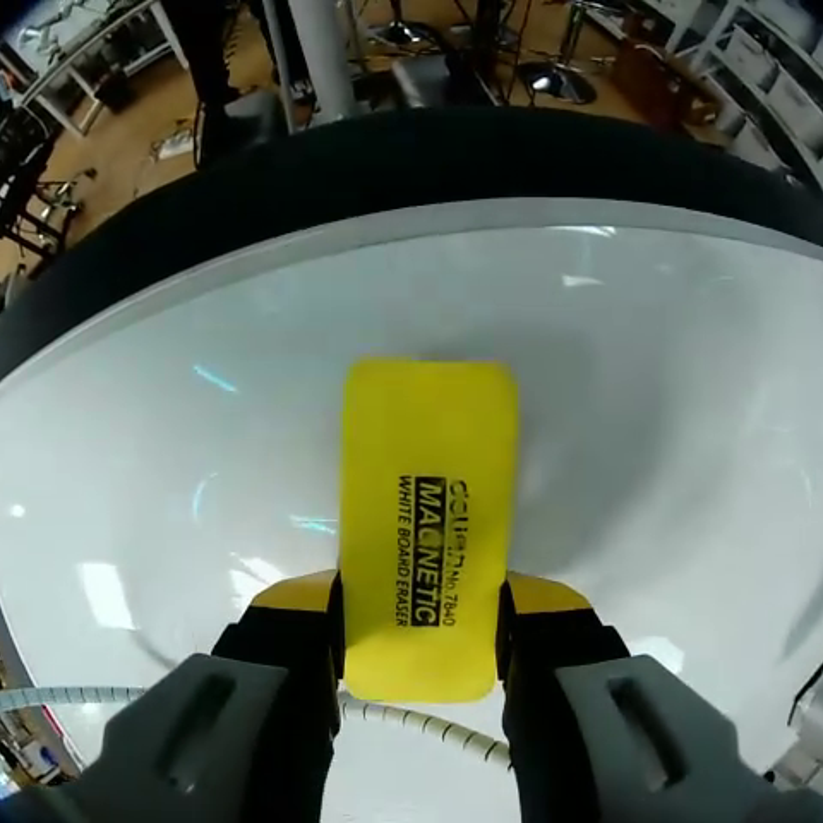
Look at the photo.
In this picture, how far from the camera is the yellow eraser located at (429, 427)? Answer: Around 9.0 cm.
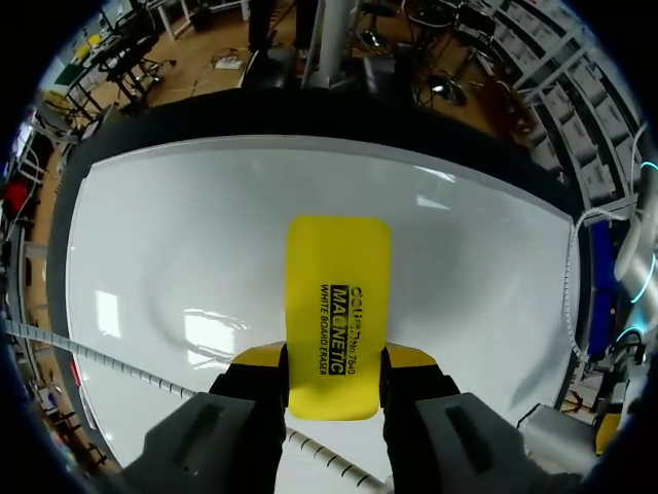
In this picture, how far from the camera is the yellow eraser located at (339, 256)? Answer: Around 9.1 cm.
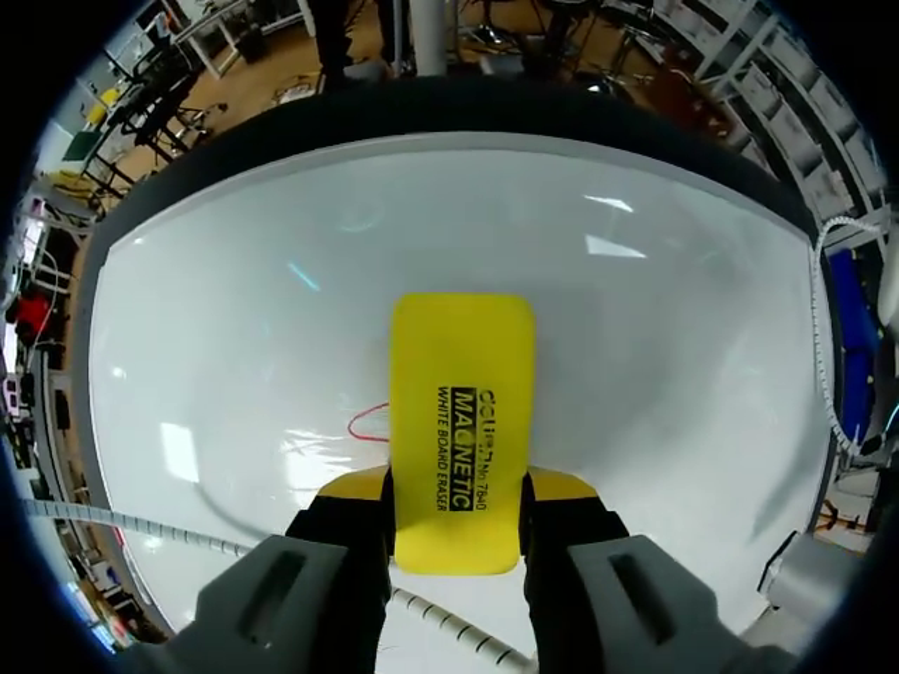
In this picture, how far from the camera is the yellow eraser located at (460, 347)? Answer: Around 9.0 cm.
